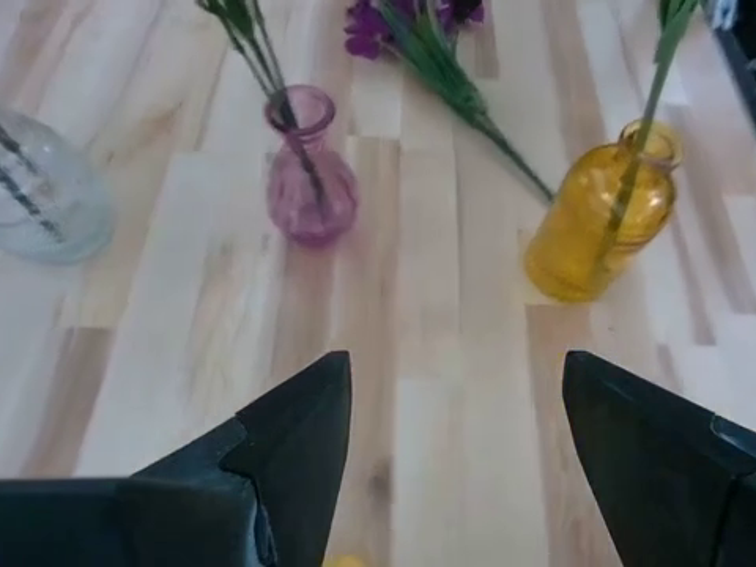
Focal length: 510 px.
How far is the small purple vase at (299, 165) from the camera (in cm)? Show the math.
True size ≈ 4.7 cm
Endpoints: (270, 166), (346, 165)
Size in pixels = sqrt((346 - 270)^2 + (166 - 165)^2) = 76 px
Distance = focal length * true size / size in pixels = 510 * 4.7 / 76 = 31.5 cm
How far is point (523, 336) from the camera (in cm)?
34.7
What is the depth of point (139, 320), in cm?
32.7
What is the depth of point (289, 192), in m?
0.32
